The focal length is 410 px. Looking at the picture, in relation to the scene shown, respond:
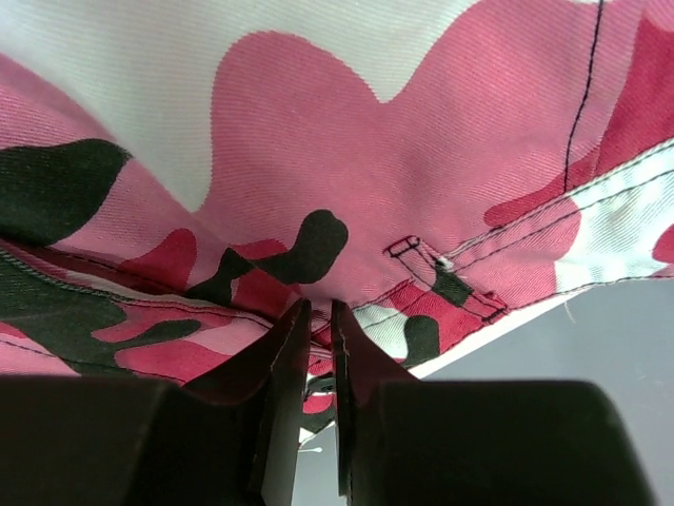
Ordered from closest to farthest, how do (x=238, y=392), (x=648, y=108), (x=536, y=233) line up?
1. (x=238, y=392)
2. (x=648, y=108)
3. (x=536, y=233)

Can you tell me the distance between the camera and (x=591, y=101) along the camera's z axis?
0.300ft

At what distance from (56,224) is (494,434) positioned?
0.343 feet

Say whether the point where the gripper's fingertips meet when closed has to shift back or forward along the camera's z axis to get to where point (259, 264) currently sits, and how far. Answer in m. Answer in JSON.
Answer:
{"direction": "back", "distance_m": 0.029}

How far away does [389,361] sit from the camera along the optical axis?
8.7 centimetres

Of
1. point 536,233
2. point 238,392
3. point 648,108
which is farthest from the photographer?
point 536,233

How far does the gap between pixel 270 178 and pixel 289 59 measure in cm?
2.8

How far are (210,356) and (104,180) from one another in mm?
79

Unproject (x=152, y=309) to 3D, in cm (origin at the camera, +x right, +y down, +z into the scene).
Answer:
(-5.5, 1.5, 12.2)

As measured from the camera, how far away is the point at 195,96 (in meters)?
0.079

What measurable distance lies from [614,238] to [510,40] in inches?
2.83

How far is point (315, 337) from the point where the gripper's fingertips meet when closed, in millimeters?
13

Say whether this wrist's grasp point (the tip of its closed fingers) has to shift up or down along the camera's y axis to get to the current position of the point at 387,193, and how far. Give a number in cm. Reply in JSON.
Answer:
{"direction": "up", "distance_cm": 3.4}

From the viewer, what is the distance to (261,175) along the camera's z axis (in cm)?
9.6

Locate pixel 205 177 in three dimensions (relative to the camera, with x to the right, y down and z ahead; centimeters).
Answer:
(-3.0, -1.9, 9.4)

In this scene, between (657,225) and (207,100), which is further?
(657,225)

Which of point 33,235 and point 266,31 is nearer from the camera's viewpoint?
point 266,31

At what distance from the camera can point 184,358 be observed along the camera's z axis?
15.0cm

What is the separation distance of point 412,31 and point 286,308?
9.2 cm

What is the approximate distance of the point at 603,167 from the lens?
0.337 feet

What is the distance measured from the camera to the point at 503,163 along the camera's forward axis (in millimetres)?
102

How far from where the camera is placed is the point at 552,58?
0.082 meters

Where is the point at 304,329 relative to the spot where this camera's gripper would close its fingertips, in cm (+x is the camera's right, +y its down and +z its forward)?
(-0.4, 0.5, -2.3)

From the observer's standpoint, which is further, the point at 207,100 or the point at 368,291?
the point at 368,291

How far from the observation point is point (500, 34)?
7.6cm

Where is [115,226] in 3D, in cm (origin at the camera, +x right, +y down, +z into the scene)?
(-5.5, -0.8, 10.1)

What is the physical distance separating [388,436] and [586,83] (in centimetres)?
9.1
